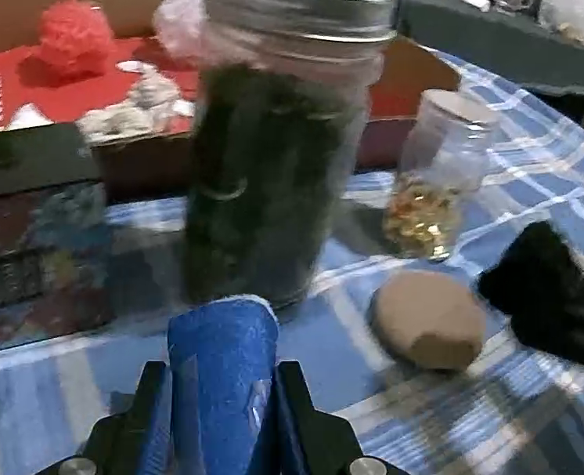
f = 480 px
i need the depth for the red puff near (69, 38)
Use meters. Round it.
0.28
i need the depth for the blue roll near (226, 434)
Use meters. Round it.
0.10
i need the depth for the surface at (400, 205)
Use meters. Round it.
0.24
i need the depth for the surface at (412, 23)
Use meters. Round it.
0.88
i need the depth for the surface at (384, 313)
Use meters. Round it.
0.20
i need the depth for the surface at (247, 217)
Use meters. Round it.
0.15
